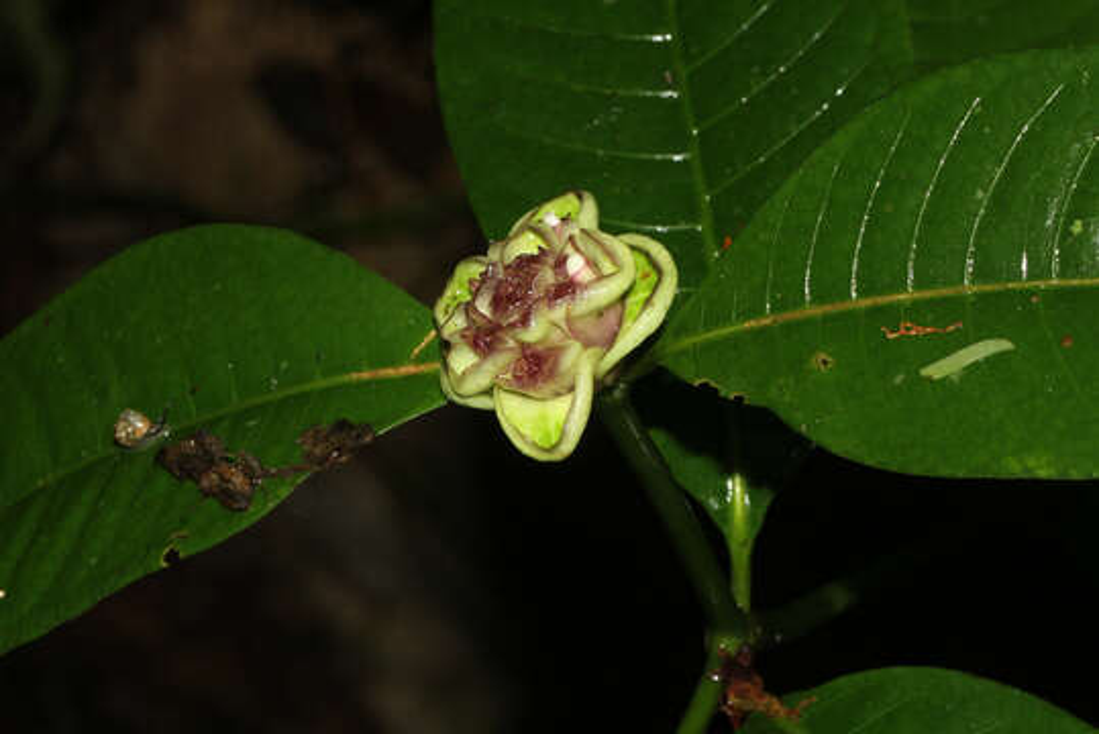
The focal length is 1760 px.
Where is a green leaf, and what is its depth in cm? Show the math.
Location: (926, 282)
Edges: (788, 421), (1097, 111)
Span in the image = √((1097 − 788)² + (421 − 111)²) = 438 px
Actual span ≈ 4.7 cm
Distance from the camera = focal length × actual span ÷ span in the image = 1760 × 4.7 ÷ 438 = 18.9 cm
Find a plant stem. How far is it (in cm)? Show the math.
Location: (671, 510)
Edges: (608, 390), (739, 637)
Span in the image = √((739 − 608)² + (637 − 390)²) = 280 px
Actual span ≈ 3.2 cm
Distance from the camera = focal length × actual span ÷ span in the image = 1760 × 3.2 ÷ 280 = 20.1 cm
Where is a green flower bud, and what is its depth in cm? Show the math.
Location: (549, 321)
Edges: (486, 408), (612, 235)
Span in the image = √((612 − 486)² + (408 − 235)²) = 214 px
Actual span ≈ 2.3 cm
Distance from the camera = focal length × actual span ÷ span in the image = 1760 × 2.3 ÷ 214 = 18.9 cm
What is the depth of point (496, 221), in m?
0.226
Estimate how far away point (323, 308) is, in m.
0.216
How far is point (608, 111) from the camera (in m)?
0.228
